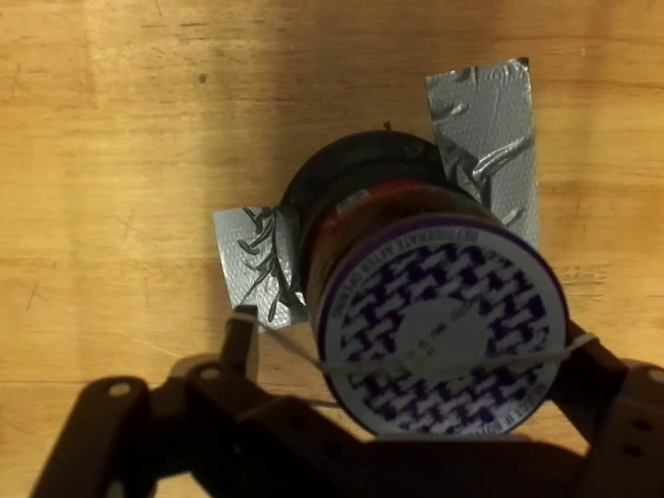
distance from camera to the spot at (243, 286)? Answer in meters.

Roughly 0.267 meters.

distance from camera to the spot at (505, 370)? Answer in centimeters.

Roughly 14.7 centimeters.

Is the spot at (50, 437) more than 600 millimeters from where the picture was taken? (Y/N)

N

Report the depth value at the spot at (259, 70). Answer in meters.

Its depth is about 0.244 meters.

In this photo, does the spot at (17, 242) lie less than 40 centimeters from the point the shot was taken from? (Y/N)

Y

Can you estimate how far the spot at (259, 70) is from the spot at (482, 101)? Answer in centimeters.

Around 10.8 centimeters.

